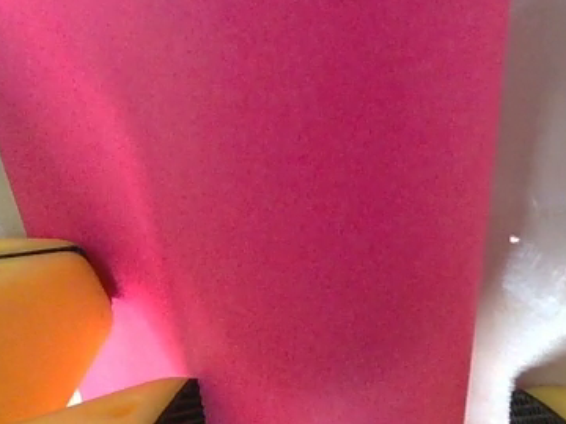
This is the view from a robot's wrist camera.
[request] How far does the surface at (450, 275) sit from the surface at (332, 171)?
[reply] Approximately 0.021m.
[request] Range to the surface at (293, 176)?
[reply] Approximately 0.080m.
[request] what's the real distance the surface at (396, 134) to the surface at (502, 151)
[reply] Approximately 0.013m.
[request] What distance separates the surface at (441, 286) from the camera?
[reply] Approximately 0.082m.
[request] Kindly provide the distance between the surface at (441, 286) and the surface at (500, 93).
[reply] Approximately 0.028m.
